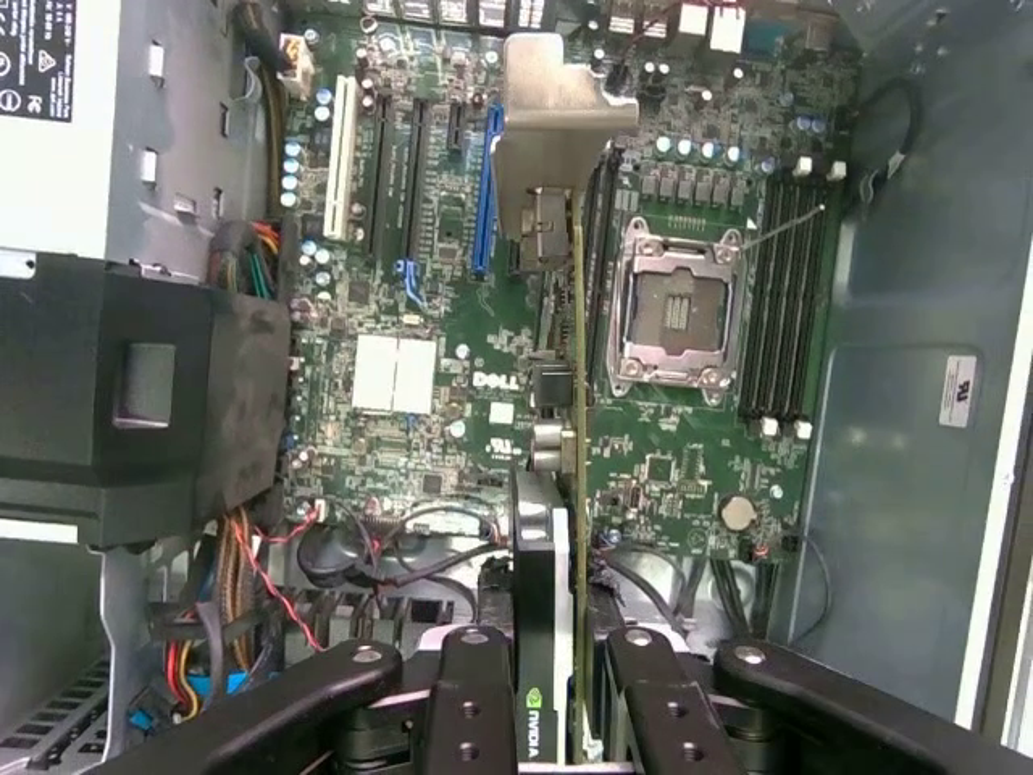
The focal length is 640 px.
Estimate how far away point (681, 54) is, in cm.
35.4
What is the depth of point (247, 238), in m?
0.302
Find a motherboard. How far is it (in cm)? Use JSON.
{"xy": [418, 378], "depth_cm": 36.0}
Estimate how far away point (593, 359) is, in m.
0.368
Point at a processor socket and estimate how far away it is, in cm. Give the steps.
Position in the image: (677, 315)
Opposite edges: (669, 384), (682, 240)
Size in the image = √((682 - 669)² + (384 - 240)²) = 145 px
Actual size ≈ 8.3 cm
Distance from the camera = focal length × actual size / size in the image = 640 × 8.3 / 145 = 36.6 cm
